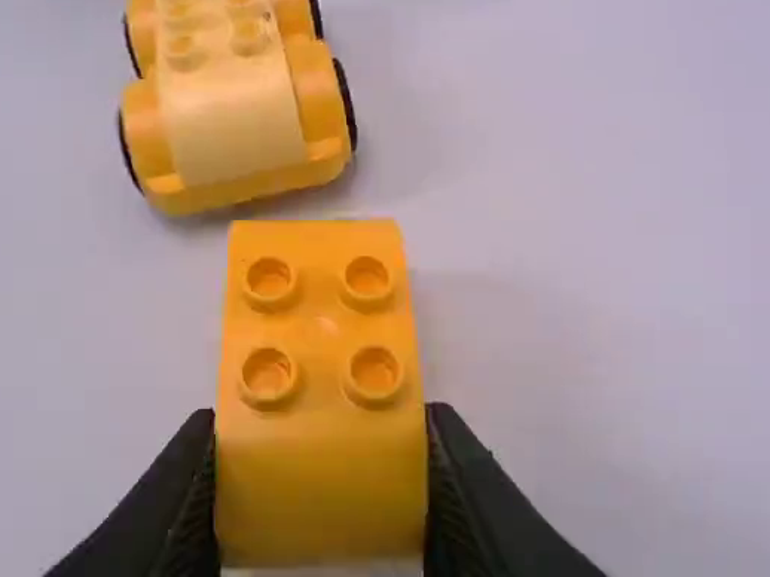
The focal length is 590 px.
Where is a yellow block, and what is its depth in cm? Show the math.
Pixel: (320, 405)
Opposite edges: (219, 393), (421, 393)
Span in the image = 421 - 219 = 202 px
Actual span ~ 3.1 cm
Distance from the camera = focal length * actual span / span in the image = 590 * 3.1 / 202 = 9.1 cm
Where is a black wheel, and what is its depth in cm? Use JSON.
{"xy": [341, 72], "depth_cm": 15.6}
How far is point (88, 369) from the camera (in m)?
0.141
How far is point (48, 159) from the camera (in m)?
0.189
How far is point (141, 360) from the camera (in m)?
0.141
